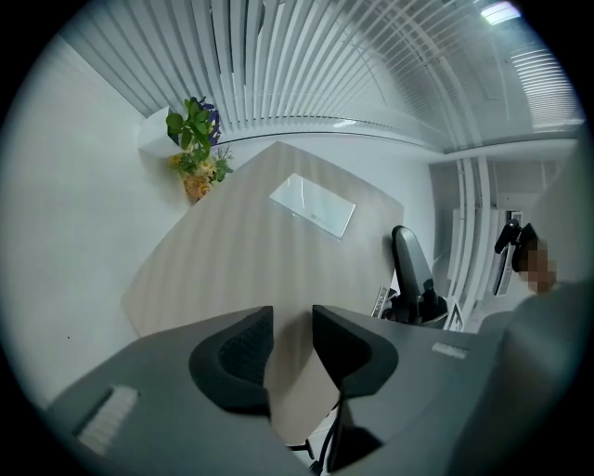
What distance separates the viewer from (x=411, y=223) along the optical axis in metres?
1.047

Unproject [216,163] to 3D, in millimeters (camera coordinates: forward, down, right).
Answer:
(312, -187, -212)

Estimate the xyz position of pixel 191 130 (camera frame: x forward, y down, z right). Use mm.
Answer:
(167, -173, -177)

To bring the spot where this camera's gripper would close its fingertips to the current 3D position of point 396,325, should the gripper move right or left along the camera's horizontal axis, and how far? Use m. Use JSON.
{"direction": "right", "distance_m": 0.048}

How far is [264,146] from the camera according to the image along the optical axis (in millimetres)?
449

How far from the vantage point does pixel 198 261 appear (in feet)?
0.375

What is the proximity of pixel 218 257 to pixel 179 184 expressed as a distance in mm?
313

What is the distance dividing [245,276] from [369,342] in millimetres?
102

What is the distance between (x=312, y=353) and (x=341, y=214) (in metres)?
0.140

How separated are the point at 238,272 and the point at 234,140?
1.449ft

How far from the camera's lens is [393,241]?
0.447 ft

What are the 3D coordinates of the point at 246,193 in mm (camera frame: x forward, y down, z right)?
(142, -44, -56)

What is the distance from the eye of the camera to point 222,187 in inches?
5.61

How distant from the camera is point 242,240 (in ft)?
0.409

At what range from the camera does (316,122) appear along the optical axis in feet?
1.393

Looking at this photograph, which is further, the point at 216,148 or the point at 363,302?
the point at 216,148

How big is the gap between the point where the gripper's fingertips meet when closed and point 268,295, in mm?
33

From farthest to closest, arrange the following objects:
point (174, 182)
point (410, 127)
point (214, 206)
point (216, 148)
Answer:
point (410, 127), point (216, 148), point (174, 182), point (214, 206)

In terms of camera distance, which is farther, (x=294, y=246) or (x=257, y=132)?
(x=257, y=132)

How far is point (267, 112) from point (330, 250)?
440 millimetres

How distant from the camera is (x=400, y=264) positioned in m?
0.128

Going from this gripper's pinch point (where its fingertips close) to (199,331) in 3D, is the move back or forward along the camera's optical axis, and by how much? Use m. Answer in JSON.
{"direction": "back", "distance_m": 0.054}

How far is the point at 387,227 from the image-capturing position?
0.500ft

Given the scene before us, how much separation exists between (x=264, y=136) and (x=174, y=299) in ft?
1.575

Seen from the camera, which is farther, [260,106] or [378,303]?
[260,106]

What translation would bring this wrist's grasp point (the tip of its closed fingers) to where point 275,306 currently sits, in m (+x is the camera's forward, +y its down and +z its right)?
(-0.001, 0.006, -0.027)

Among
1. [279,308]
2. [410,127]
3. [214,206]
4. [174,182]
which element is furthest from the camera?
[410,127]
